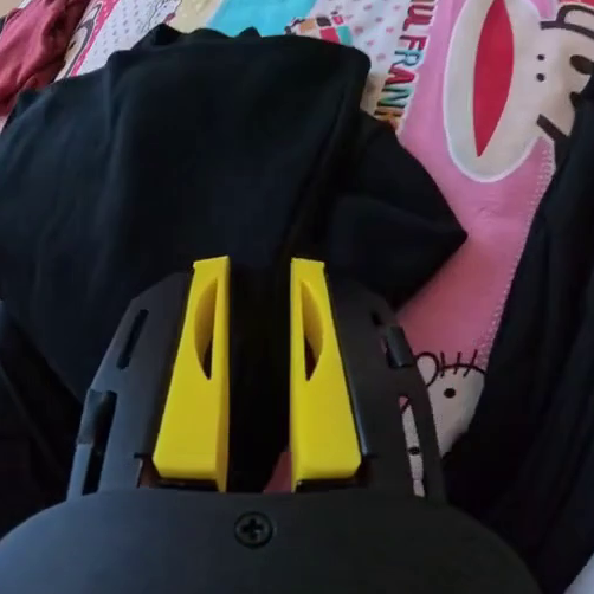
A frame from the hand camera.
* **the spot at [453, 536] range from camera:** 4.8 cm
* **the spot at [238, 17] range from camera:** 27.3 cm
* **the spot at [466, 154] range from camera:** 20.2 cm
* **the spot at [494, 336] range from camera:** 18.6 cm
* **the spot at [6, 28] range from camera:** 41.3 cm
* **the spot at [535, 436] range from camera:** 15.4 cm
